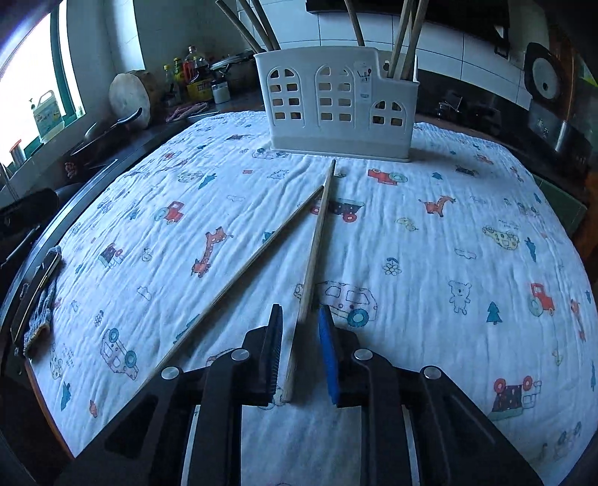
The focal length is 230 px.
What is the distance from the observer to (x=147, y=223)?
0.217m

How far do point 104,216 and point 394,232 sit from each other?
380mm

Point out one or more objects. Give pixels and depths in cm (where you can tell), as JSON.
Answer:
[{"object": "white utensil holder", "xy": [338, 102], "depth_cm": 21.8}, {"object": "rice cooker", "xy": [545, 108]}, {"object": "grey cloth", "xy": [41, 316]}]

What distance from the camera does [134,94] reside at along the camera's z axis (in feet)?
1.784

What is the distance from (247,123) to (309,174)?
0.903 feet

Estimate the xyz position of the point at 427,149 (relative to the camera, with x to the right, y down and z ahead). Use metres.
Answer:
(0.193, -0.156, 0.278)

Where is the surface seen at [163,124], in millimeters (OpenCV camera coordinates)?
(-511, -491, 659)

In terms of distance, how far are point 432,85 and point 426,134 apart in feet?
2.382

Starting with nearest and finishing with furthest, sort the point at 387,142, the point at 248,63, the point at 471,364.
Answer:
the point at 471,364 < the point at 387,142 < the point at 248,63

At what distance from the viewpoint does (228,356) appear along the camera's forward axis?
75 mm

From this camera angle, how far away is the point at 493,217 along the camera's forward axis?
177mm

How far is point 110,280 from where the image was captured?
16.9 centimetres

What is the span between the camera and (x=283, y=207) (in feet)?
0.673

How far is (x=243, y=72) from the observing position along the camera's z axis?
0.761 metres

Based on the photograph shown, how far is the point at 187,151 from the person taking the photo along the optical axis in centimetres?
34.9

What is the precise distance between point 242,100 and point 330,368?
86.7cm

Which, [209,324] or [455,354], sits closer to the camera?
[455,354]

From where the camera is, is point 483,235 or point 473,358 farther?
point 483,235
